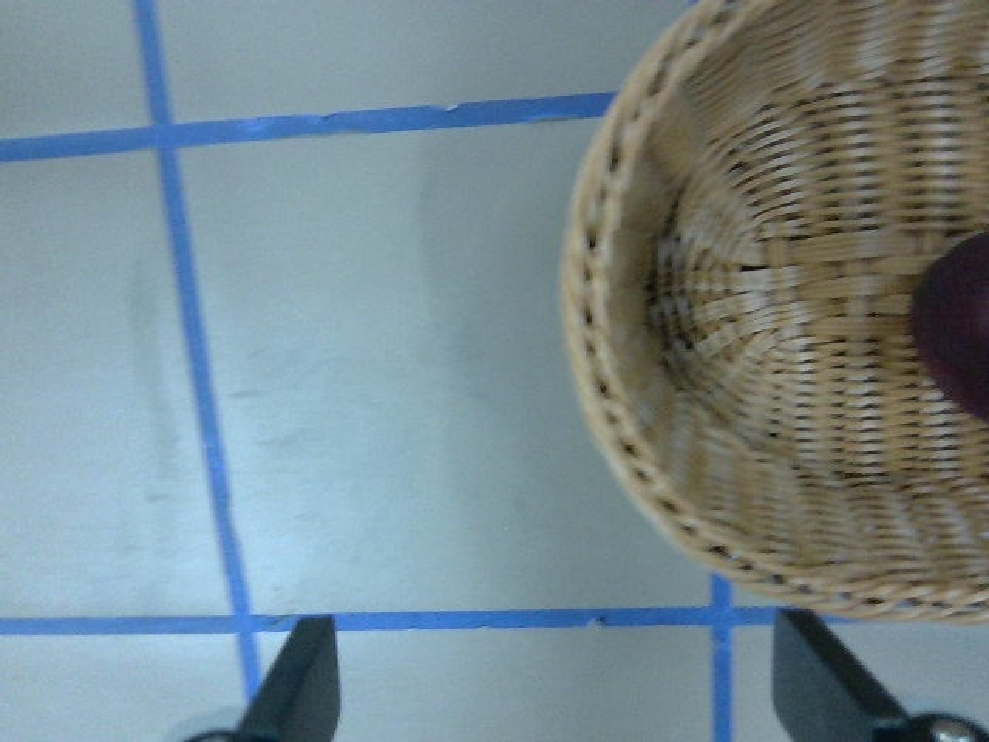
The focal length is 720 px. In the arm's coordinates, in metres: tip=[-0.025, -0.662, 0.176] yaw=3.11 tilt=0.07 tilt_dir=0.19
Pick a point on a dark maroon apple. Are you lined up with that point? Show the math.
Dark maroon apple: pixel (949, 313)
Going straight down, the gripper lands at: (551, 447)
Gap right in the picture ≈ 0.152 m
Gap up in the picture ≈ 0.062 m
Picture right, in the arm's axes = (cos(yaw), sin(yaw)) = (cos(3.11), sin(3.11)) = (-1.000, 0.032)
Picture up, in the arm's axes = (-sin(yaw), cos(yaw)) = (-0.032, -1.000)
Move = gap right × picture right + gap up × picture up = 0.152 × (-1.000, 0.032) + 0.062 × (-0.032, -1.000) = (-0.154, -0.057) m
Target = tip + move = (-0.025, -0.662) + (-0.154, -0.057) = (-0.179, -0.719) m
Distance to move = √((-0.154)² + (-0.057)²) = 0.164 m
Lined up (within 0.02 m)? 0.164 ≥ 0.02, so no
